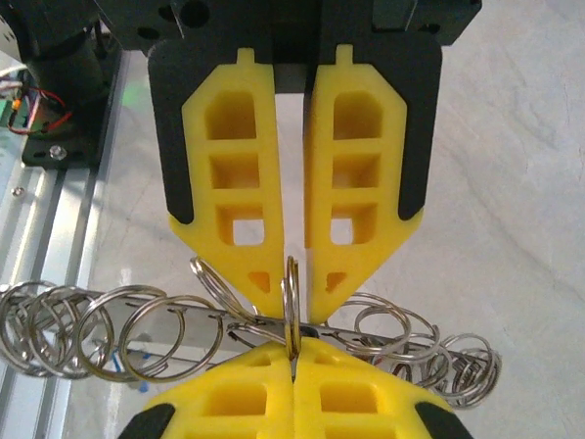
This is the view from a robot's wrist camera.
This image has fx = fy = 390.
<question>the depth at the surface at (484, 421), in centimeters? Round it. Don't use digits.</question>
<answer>Twenty-seven centimetres.</answer>
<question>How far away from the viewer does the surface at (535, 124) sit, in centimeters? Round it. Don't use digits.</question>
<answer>Forty-three centimetres.</answer>
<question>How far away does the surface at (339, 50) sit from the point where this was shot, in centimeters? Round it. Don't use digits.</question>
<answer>Eight centimetres.</answer>
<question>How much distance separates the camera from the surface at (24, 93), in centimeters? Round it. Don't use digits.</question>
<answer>Thirty-nine centimetres.</answer>
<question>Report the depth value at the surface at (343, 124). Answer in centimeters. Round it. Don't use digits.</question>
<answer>Nine centimetres.</answer>
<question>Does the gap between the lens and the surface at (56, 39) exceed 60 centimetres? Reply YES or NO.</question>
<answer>NO.</answer>
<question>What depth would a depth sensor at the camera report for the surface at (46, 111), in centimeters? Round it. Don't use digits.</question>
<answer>Thirty-eight centimetres.</answer>
